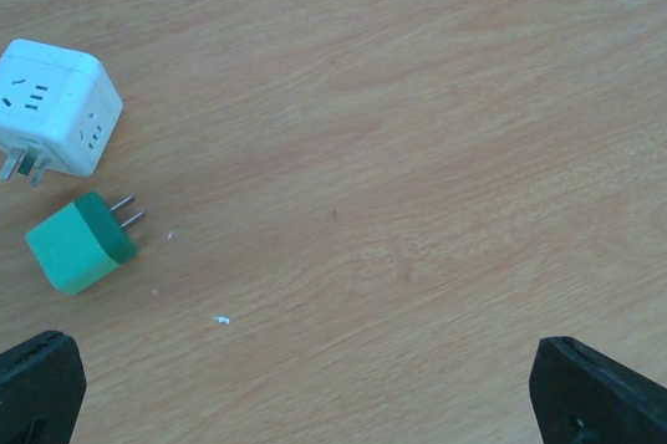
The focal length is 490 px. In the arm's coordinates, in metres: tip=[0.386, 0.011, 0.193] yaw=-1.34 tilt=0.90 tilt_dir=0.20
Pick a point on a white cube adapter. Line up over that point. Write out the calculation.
White cube adapter: at (44, 108)
Going straight down, the gripper lands at: (296, 397)
Gap right in the picture ~ -0.140 m
Gap up in the picture ~ 0.139 m
Picture right, in the arm's axes = (cos(yaw), sin(yaw)) = (cos(-1.34), sin(-1.34)) = (0.229, -0.973)
Picture up, in the arm's axes = (-sin(yaw), cos(yaw)) = (0.973, 0.229)
Move = gap right * picture right + gap up * picture up = -0.140 * (0.229, -0.973) + 0.139 * (0.973, 0.229) = (0.103, 0.168) m
Target = tip + move = (0.386, 0.011) + (0.103, 0.168) = (0.489, 0.179) m
Distance to move = sqrt(0.103**2 + 0.168**2) = 0.197 m
Lined up already (within 0.02 m)? 0.197 >= 0.02, so no
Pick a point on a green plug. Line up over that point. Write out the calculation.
Green plug: at (80, 245)
Going straight down, the gripper lands at: (296, 397)
Gap right in the picture ~ -0.118 m
Gap up in the picture ~ 0.073 m
Picture right, in the arm's axes = (cos(yaw), sin(yaw)) = (cos(-1.34), sin(-1.34)) = (0.229, -0.973)
Picture up, in the arm's axes = (-sin(yaw), cos(yaw)) = (0.973, 0.229)
Move = gap right * picture right + gap up * picture up = -0.118 * (0.229, -0.973) + 0.073 * (0.973, 0.229) = (0.044, 0.132) m
Target = tip + move = (0.386, 0.011) + (0.044, 0.132) = (0.430, 0.143) m
Distance to move = sqrt(0.044**2 + 0.132**2) = 0.139 m
Lined up already (within 0.02 m)? 0.139 >= 0.02, so no
